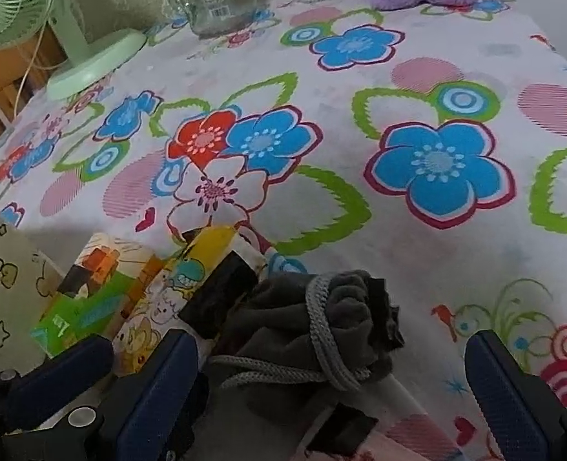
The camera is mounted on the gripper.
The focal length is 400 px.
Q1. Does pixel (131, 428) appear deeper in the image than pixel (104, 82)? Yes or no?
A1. no

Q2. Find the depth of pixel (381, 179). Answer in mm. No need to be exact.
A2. Approximately 204 mm.

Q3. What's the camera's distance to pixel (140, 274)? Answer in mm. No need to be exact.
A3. The depth is 176 mm.

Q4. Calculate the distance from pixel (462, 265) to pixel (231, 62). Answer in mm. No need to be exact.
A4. 298 mm or so.

